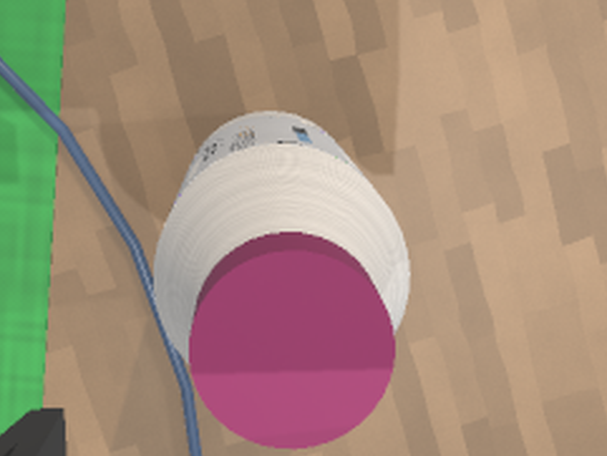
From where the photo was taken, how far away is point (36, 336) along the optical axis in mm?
271

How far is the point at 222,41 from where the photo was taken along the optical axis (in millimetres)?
258

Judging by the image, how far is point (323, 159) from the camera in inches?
6.78

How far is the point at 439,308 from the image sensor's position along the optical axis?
277mm

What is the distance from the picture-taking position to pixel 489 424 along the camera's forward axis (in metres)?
0.285

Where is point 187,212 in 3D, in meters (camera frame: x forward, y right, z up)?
(0.168, -0.021, 0.003)

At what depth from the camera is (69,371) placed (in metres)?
0.274

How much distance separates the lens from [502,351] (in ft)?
0.922

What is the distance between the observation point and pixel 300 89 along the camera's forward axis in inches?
10.31

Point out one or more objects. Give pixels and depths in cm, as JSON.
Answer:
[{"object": "bottle", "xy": [288, 290], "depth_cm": 13.5}]
